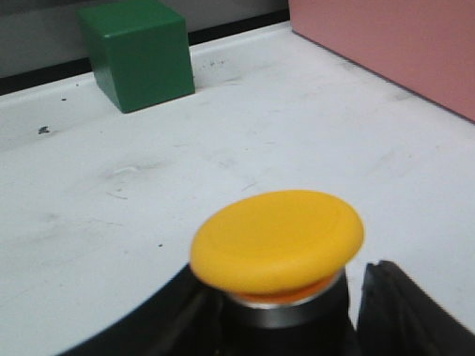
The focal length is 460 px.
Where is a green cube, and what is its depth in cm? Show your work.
Location: (136, 38)
Endpoints: (126, 1), (155, 103)
Size in pixels = sqrt((155 - 126)^2 + (103 - 1)^2) = 106 px
Physical size: about 6.5 cm
Depth = focal length * physical size / size in pixels = 460 * 6.5 / 106 = 28.2 cm
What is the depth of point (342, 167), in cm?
24.6
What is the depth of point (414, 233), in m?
0.208
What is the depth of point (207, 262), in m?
0.098
